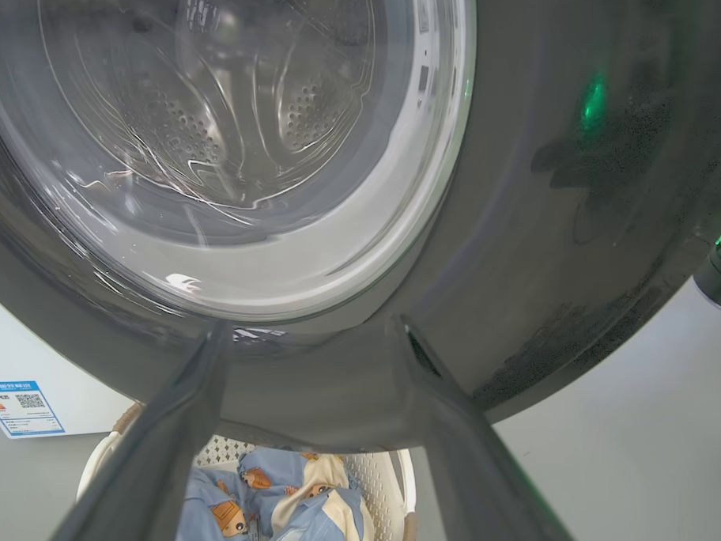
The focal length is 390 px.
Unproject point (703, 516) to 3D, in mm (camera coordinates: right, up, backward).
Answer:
(459, -329, -546)

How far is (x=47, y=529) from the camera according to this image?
1.277ft

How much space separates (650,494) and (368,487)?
0.410 meters

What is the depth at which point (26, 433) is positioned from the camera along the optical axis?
0.434m

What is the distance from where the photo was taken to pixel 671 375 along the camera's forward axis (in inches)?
30.22

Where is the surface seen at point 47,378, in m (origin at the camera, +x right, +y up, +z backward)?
(-0.340, -0.119, -0.390)

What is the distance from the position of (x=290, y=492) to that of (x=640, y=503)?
0.470 metres

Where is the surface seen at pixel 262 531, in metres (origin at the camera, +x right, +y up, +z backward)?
(-0.100, -0.271, -0.397)

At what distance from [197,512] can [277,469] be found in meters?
0.101

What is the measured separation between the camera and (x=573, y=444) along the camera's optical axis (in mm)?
604

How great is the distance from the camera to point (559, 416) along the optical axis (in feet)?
2.115

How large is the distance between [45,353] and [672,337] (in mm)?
1099

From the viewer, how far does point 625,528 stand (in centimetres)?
51.1

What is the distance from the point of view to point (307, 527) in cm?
35.5

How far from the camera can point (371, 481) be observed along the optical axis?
42.8 centimetres

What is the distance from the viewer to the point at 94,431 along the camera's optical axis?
461mm

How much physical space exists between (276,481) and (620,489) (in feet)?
1.530
